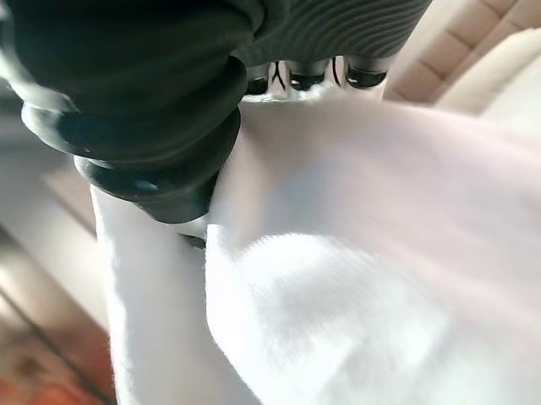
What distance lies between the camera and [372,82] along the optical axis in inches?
4.22

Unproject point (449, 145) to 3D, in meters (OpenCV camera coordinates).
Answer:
(0.072, -0.025, 0.103)

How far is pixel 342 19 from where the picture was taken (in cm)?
7.2

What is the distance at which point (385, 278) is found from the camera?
7.8 centimetres

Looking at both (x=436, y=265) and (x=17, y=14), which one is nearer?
(x=17, y=14)

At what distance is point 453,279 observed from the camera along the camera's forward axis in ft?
0.26

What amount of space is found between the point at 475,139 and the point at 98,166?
132 millimetres

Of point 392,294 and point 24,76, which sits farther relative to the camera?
point 392,294

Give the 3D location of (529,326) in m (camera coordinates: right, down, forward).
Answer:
(0.073, 0.031, 0.071)

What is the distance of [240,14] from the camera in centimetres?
5.6

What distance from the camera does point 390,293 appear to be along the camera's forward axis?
0.08 m

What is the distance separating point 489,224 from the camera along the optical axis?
0.09 meters

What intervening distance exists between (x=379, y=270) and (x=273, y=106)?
6.8 cm

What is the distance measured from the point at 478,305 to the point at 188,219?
0.284ft

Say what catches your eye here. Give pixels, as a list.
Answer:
- white garment (356, 252)

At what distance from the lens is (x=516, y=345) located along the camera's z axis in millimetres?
68

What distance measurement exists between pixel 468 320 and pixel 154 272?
9.3 centimetres
